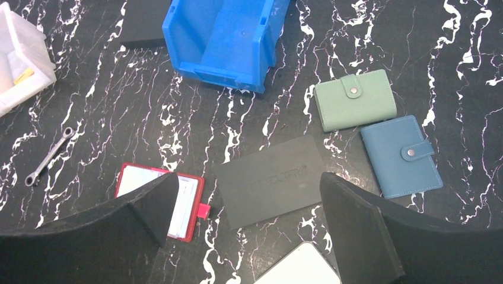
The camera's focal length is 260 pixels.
Operator: Would shoving the blue wallet seen at (400, 152) rightward bring it closer to the middle of the picture?
A. no
B. yes
Robot: A
Operator: Would turning the camera left swing it toward or away from the blue wallet seen at (400, 152)?
A. toward
B. away from
Robot: B
Operator: Sorting by position in the frame with the highest in the image listed first, which of the green wallet seen at (355, 100) or the blue wallet seen at (400, 152) comes first?
A. the blue wallet
B. the green wallet
Robot: B
